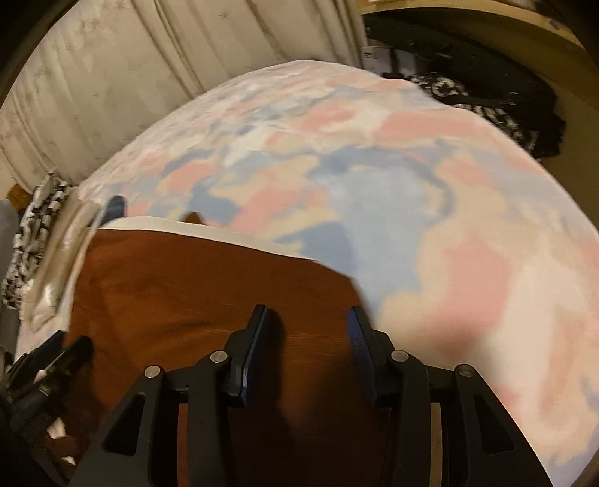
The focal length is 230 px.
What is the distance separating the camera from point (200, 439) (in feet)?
0.14
